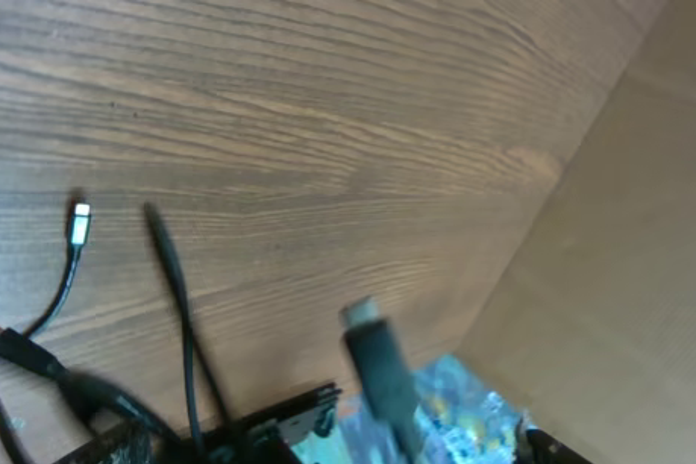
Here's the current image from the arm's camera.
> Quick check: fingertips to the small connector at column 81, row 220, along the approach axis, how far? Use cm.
21.7
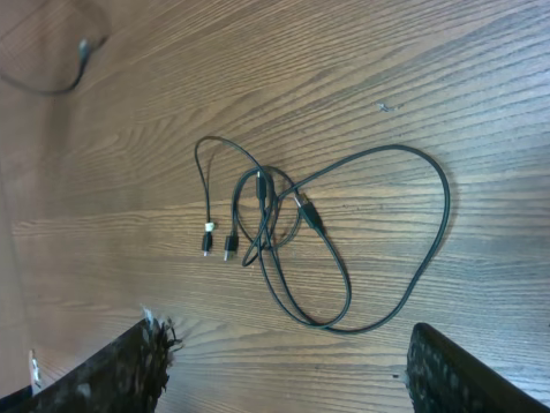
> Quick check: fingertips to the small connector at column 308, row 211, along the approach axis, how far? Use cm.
28.6
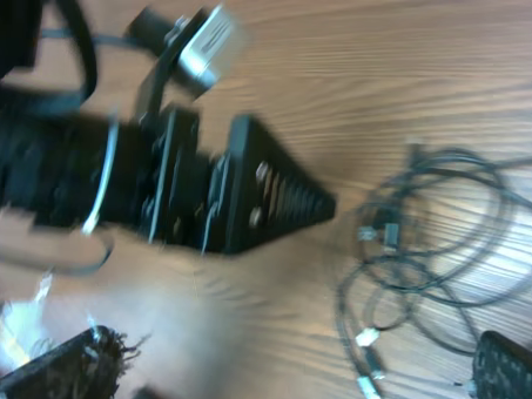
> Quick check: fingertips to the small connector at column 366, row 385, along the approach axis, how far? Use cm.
20.5
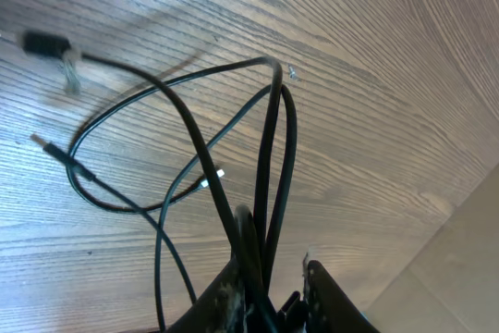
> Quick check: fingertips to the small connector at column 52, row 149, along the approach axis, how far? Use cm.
16.0
